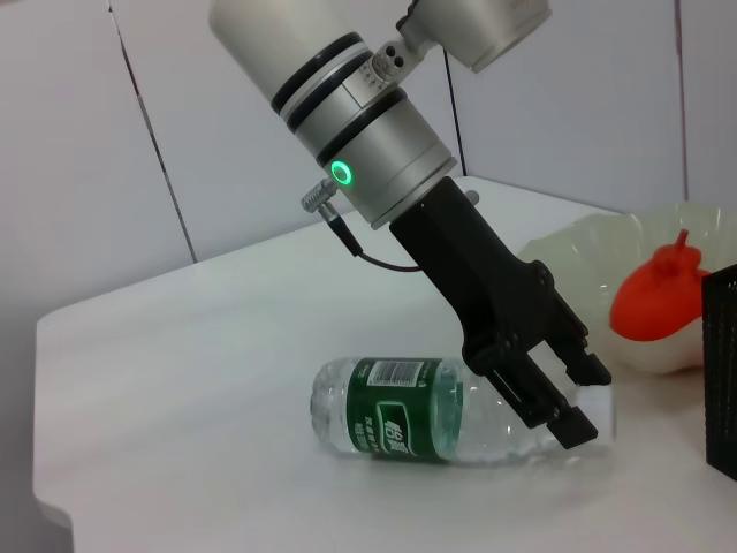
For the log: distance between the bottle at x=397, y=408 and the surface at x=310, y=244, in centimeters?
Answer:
~48.8 cm
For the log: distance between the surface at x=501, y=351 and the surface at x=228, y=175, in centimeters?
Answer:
~63.8 cm
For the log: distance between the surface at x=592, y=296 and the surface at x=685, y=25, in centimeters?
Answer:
~24.7 cm
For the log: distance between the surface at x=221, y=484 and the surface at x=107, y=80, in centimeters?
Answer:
~54.1 cm
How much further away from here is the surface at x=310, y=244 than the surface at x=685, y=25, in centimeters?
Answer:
~27.7 cm
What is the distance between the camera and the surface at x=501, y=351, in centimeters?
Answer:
~33.3 cm
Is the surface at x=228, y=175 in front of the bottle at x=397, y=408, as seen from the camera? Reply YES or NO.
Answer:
NO
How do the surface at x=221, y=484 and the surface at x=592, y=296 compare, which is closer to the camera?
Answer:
the surface at x=221, y=484
